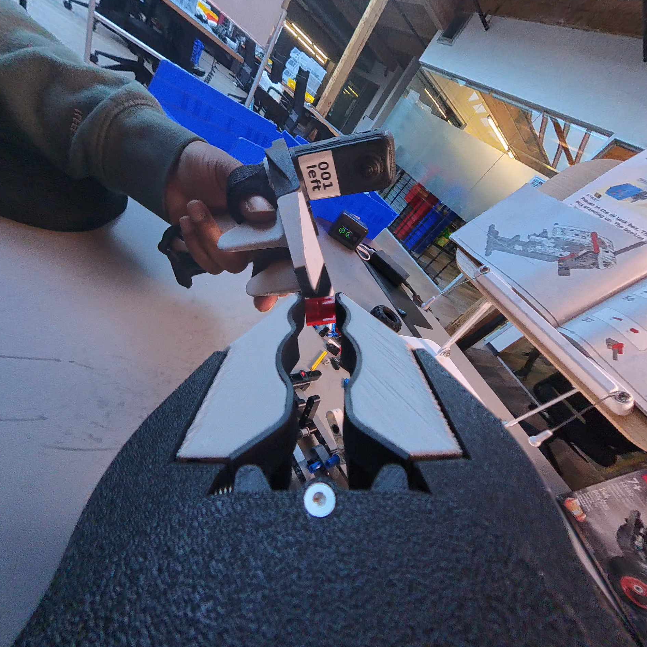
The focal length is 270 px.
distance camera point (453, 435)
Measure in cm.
6.8 centimetres
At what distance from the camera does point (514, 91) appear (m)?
3.732 metres
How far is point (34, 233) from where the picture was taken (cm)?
21.2 centimetres
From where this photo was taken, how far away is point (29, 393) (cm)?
14.7 centimetres
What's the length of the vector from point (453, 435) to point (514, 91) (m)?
5.485 metres
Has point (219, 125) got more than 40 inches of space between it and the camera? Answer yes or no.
no
